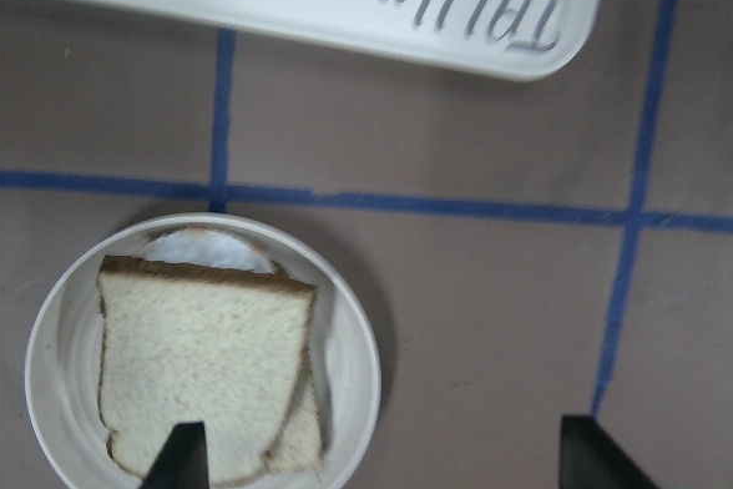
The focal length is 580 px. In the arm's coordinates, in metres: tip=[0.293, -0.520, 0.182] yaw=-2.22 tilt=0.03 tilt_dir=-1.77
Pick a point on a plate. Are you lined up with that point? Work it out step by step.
Plate: at (64, 352)
Going straight down, the gripper lands at: (352, 296)
Error right in the picture: about -0.168 m
Error up in the picture: about -0.033 m
Picture right, in the arm's axes = (cos(yaw), sin(yaw)) = (cos(-2.22), sin(-2.22)) = (-0.605, -0.797)
Picture up, in the arm's axes = (-sin(yaw), cos(yaw)) = (0.797, -0.605)
Move = error right * picture right + error up * picture up = -0.168 * (-0.605, -0.797) + (-0.033) * (0.797, -0.605) = (0.075, 0.154) m
Target = tip + move = (0.293, -0.520) + (0.075, 0.154) = (0.368, -0.366) m
Length of the move = sqrt(0.075^2 + 0.154^2) = 0.171 m
Lined up (within 0.02 m)? 0.171 >= 0.02, so no
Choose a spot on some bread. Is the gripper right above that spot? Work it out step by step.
Bread: at (205, 342)
Going straight down, the gripper lands at: (352, 296)
Error right in the picture: about -0.078 m
Error up in the picture: about -0.018 m
Picture right, in the arm's axes = (cos(yaw), sin(yaw)) = (cos(-2.22), sin(-2.22)) = (-0.605, -0.797)
Picture up, in the arm's axes = (-sin(yaw), cos(yaw)) = (0.797, -0.605)
Move = error right * picture right + error up * picture up = -0.078 * (-0.605, -0.797) + (-0.018) * (0.797, -0.605) = (0.033, 0.073) m
Target = tip + move = (0.293, -0.520) + (0.033, 0.073) = (0.326, -0.447) m
Length of the move = sqrt(0.033^2 + 0.073^2) = 0.080 m
Lined up (within 0.02 m)? 0.080 >= 0.02, so no
